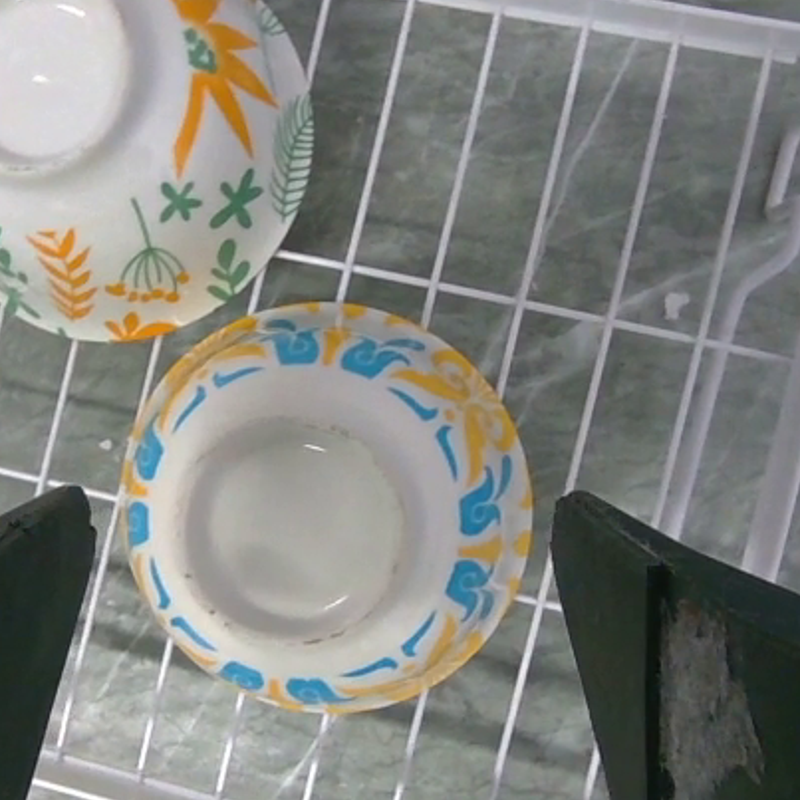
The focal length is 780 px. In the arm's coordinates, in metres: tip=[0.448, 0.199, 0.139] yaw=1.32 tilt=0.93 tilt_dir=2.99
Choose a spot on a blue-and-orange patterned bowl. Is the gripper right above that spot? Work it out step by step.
Blue-and-orange patterned bowl: at (328, 503)
Going straight down, the gripper lands at: (353, 489)
Gap right in the image ~ -0.006 m
Gap up in the image ~ -0.004 m
Image right, in the arm's axes = (cos(yaw), sin(yaw)) = (cos(1.32), sin(1.32)) = (0.248, 0.969)
Image up, in the arm's axes = (-sin(yaw), cos(yaw)) = (-0.969, 0.248)
Move = gap right * image right + gap up * image up = -0.006 * (0.248, 0.969) + (-0.004) * (-0.969, 0.248) = (0.002, -0.007) m
New position = tip + move = (0.448, 0.199) + (0.002, -0.007) = (0.450, 0.192) m
Length of the move = sqrt(0.002**2 + (-0.007)**2) = 0.007 m
Lined up (within 0.02 m)? 0.007 < 0.02, so yes
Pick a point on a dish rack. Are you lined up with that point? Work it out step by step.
Dish rack: at (197, 757)
Going straight down, the gripper lands at: (353, 489)
Gap right in the image ~ -0.070 m
Gap up in the image ~ -0.105 m
Image right, in the arm's axes = (cos(yaw), sin(yaw)) = (cos(1.32), sin(1.32)) = (0.248, 0.969)
Image up, in the arm's axes = (-sin(yaw), cos(yaw)) = (-0.969, 0.248)
Move = gap right * image right + gap up * image up = -0.070 * (0.248, 0.969) + (-0.105) * (-0.969, 0.248) = (0.084, -0.094) m
New position = tip + move = (0.448, 0.199) + (0.084, -0.094) = (0.532, 0.105) m
Length of the move = sqrt(0.084**2 + (-0.094)**2) = 0.126 m
Lined up (within 0.02 m)? 0.126 >= 0.02, so no
